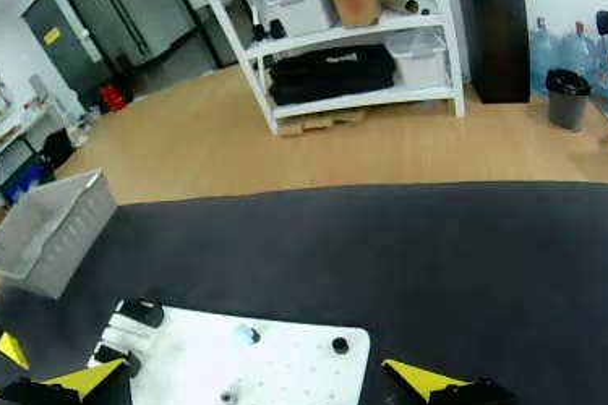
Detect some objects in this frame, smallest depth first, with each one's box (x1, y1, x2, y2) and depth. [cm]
white metal shelf: [246, 11, 444, 58], 132.5 cm
white plastic storage box: [386, 32, 449, 89], 146.1 cm
white metal shelf: [272, 83, 454, 120], 164.6 cm
black bag: [269, 44, 394, 105], 177.1 cm

